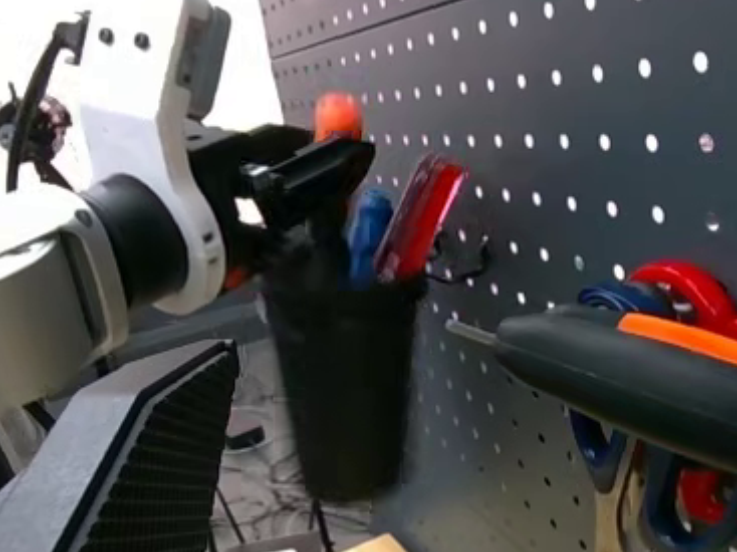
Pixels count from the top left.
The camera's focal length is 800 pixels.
What depth does the camera see point (422, 103) at? Roughly is fine. -> 39 cm
Need depth of point (521, 322) from the camera. Roughly is fine. -> 15 cm
Identify whichever of point (115, 446) and point (715, 490) lies farther from the camera. -> Point (715, 490)
How far back from the lens is point (541, 494)? Roughly is fine. -> 39 cm
What is the depth value of point (318, 374)? Roughly is fine. -> 35 cm
Tell me the distance from the viewpoint to point (360, 45). Roughly is fine. -> 45 cm
